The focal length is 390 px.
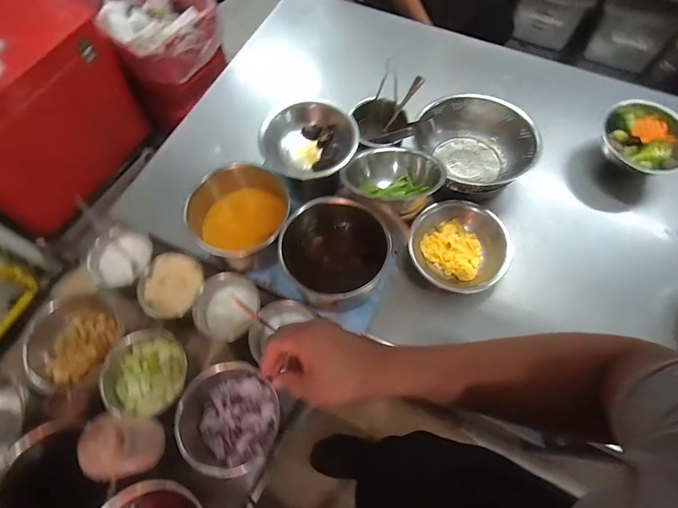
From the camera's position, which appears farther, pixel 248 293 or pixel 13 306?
pixel 13 306

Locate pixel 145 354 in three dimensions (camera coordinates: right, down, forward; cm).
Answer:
(-34.1, 17.8, 69.0)

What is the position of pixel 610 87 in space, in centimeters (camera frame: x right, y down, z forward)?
(60.2, -37.1, 86.9)

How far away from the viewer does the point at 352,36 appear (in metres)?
1.03

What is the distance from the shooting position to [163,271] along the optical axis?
0.72m

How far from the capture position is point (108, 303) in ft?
2.37

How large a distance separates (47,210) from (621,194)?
185.1 centimetres

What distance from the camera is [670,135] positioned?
0.75m

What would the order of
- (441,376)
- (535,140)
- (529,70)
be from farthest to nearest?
(529,70) → (535,140) → (441,376)

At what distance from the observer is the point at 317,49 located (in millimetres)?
1039

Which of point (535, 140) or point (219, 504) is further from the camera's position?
point (535, 140)

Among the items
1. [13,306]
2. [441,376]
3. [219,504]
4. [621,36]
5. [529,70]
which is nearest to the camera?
[441,376]

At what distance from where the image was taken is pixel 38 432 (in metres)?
0.55

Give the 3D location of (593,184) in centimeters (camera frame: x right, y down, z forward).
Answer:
(51.2, -14.0, 78.8)

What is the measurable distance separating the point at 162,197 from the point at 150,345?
320 millimetres

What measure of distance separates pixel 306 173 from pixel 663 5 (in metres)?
1.84

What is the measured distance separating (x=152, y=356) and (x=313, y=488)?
906 millimetres

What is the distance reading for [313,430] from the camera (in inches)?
54.05

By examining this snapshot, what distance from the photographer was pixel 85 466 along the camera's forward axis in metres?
0.48

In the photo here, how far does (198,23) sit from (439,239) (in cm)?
123.6

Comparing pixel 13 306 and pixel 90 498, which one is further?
pixel 13 306

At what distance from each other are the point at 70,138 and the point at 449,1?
1.56 metres

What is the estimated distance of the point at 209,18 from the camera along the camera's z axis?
4.506 feet
